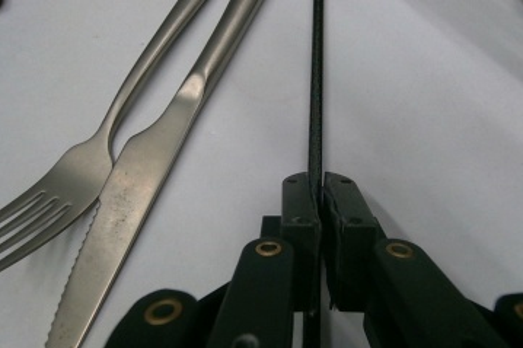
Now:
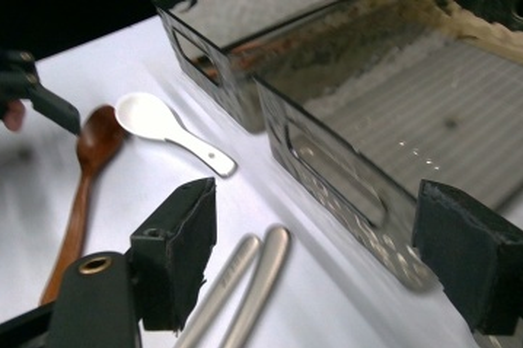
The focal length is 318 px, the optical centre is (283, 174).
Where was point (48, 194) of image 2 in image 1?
out of view
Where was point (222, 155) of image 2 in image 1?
out of view
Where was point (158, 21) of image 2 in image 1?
out of view
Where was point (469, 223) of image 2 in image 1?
on the gripper
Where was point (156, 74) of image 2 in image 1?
out of view
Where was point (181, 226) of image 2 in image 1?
on the gripper
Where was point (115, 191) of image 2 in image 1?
out of view
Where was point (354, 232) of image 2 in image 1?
out of view
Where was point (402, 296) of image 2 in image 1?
out of view
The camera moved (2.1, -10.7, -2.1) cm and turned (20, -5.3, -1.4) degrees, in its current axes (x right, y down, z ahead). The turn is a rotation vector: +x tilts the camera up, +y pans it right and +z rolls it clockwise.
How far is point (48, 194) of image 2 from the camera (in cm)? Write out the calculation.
In image 1: out of view, so can't triangulate
Depth by eye ~ 26.0 cm
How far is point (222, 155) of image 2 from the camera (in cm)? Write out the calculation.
In image 1: out of view, so can't triangulate
Depth by eye ~ 25.0 cm
